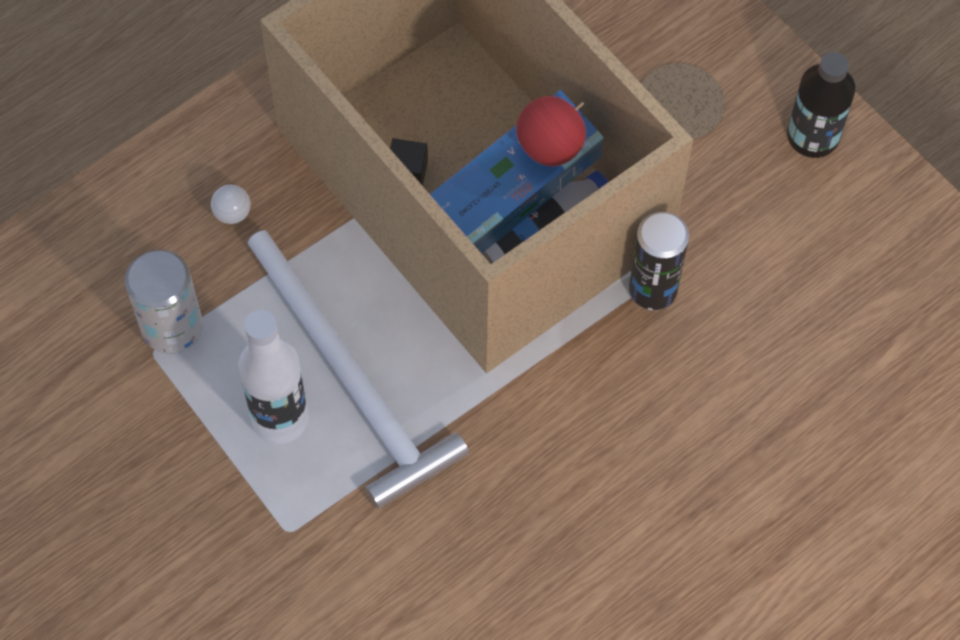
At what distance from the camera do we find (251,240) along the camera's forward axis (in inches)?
88.90

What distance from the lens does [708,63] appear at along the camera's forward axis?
7.816 ft

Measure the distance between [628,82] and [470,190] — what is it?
19.8 cm

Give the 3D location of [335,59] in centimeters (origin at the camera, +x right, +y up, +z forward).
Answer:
(-15.8, 28.4, 227.9)

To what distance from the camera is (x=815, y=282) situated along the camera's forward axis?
226.5 cm

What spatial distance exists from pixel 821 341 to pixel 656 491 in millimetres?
250

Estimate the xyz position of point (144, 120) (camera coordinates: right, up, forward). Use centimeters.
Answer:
(-49.9, 29.6, 310.3)

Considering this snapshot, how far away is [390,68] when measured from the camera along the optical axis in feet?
7.785

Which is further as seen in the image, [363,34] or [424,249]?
[363,34]

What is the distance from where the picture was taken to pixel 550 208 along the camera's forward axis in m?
2.230

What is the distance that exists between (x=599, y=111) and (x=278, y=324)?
1.349 ft

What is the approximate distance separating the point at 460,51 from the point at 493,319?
0.416 metres

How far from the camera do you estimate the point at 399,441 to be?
2156 mm

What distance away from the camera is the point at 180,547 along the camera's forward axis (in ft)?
6.997

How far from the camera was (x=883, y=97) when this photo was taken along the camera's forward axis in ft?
10.259

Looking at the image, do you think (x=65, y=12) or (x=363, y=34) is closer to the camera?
(x=363, y=34)
